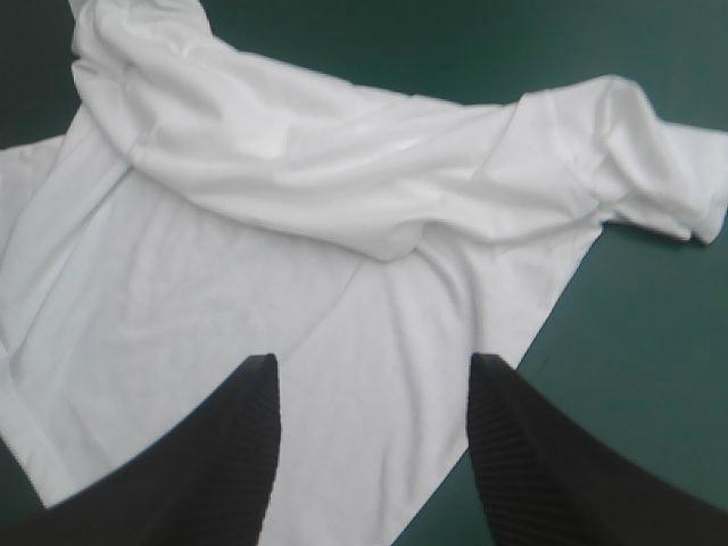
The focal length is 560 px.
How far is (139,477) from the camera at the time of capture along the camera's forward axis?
0.07 meters

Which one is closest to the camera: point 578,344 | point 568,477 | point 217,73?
point 568,477

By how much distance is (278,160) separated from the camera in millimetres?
435

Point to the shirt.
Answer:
[286, 262]

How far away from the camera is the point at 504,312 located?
1.257 ft

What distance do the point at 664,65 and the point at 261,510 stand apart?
0.48m

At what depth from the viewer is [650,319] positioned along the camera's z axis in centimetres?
36.7

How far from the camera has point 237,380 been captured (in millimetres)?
104

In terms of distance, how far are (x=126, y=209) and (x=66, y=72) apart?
0.20m

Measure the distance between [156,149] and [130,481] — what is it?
0.43m

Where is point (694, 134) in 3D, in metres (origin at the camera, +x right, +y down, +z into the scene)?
(0.244, -0.082, 0.417)

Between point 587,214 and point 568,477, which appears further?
point 587,214

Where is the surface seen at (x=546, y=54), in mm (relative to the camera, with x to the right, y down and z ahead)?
(157, -164, 483)

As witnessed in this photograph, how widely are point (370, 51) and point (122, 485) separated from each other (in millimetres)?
495

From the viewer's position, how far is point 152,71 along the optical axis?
19.74 inches

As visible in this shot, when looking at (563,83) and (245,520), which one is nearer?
(245,520)

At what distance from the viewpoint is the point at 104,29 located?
0.54 metres

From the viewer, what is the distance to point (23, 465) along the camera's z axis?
38.3 centimetres
